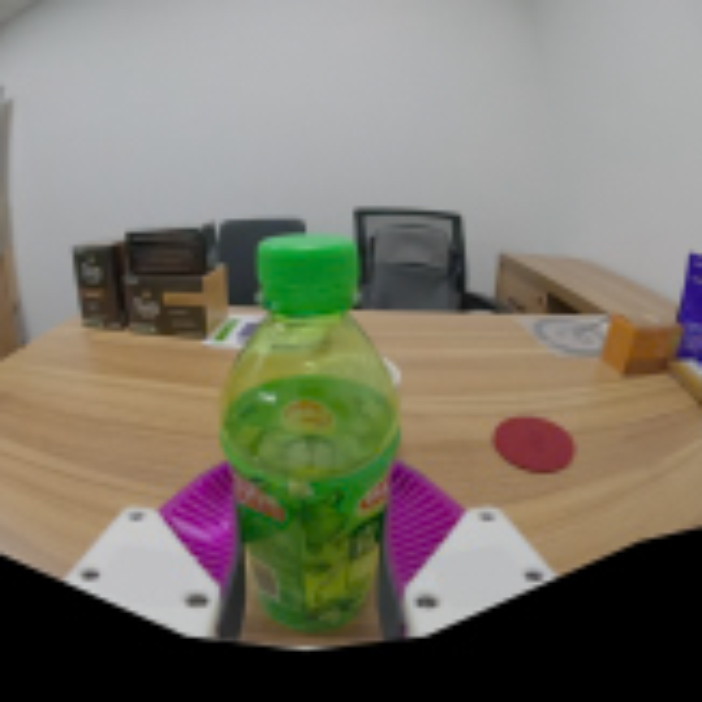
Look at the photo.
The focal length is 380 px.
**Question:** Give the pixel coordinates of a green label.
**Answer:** x=307, y=531

